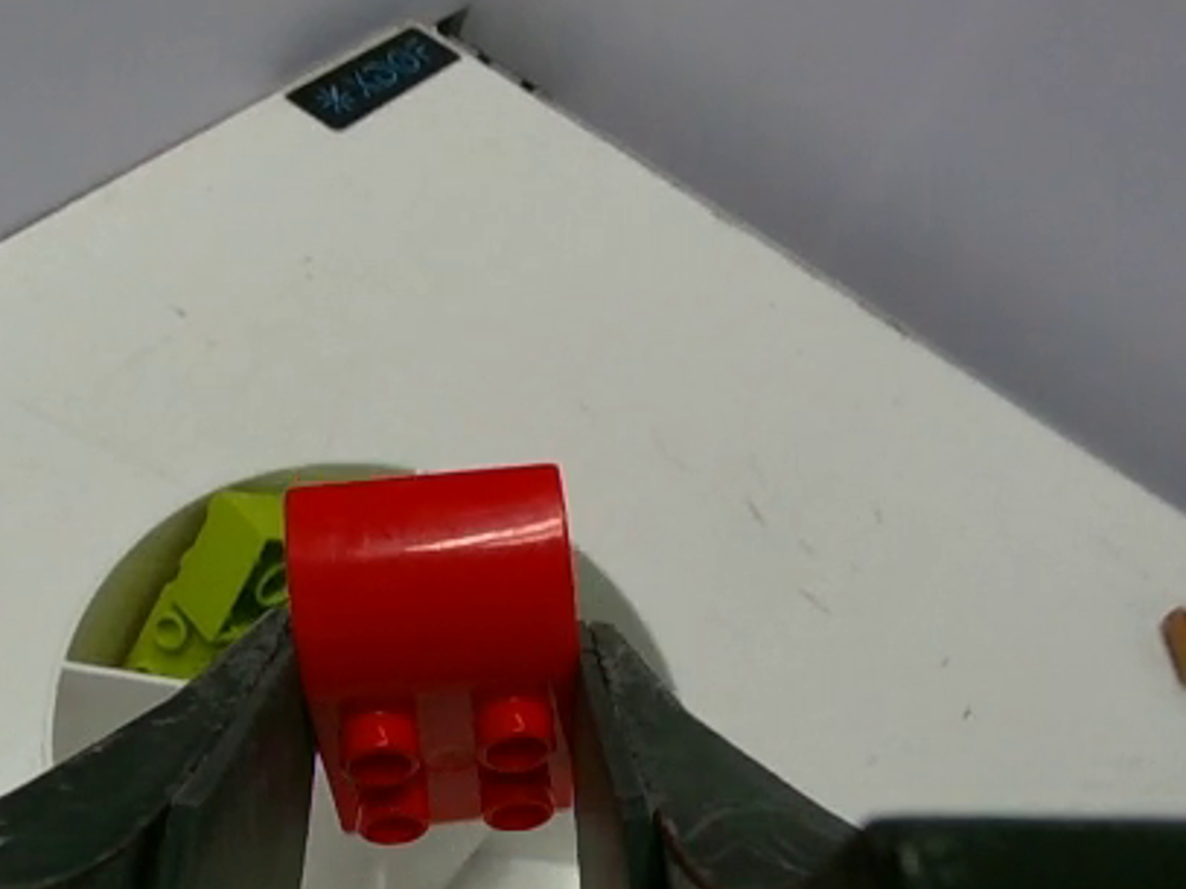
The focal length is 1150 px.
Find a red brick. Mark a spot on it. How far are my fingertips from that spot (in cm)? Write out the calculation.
Where the fingertips would meet: pixel (446, 644), depth ≈ 14.9 cm
Red brick: pixel (429, 569), depth ≈ 12.5 cm
Ahead = object depth − fingertip depth = 12.5 − 14.9 = -2.4 cm
Right of the fingertips ≈ -0.1 cm
Down from the fingertips ≈ -1.1 cm
Total distance = √(ahead² + right² + down²) = √((-2.4)² + (-0.1)² + (-1.1)²) = 2.6 cm
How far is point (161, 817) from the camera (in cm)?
8.3
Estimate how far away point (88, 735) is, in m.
0.240
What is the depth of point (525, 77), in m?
0.657
